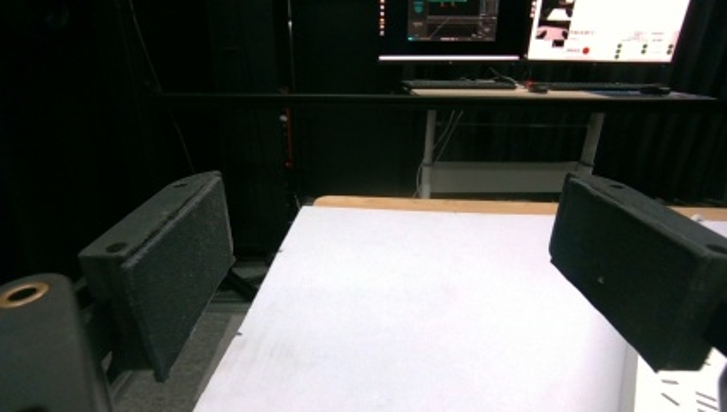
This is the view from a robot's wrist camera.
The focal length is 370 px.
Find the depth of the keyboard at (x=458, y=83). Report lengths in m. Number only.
1.552

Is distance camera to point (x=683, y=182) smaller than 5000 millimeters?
yes

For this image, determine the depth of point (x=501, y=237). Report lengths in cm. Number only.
43.2

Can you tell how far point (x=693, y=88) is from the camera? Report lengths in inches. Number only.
84.3

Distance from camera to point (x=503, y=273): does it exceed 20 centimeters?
yes

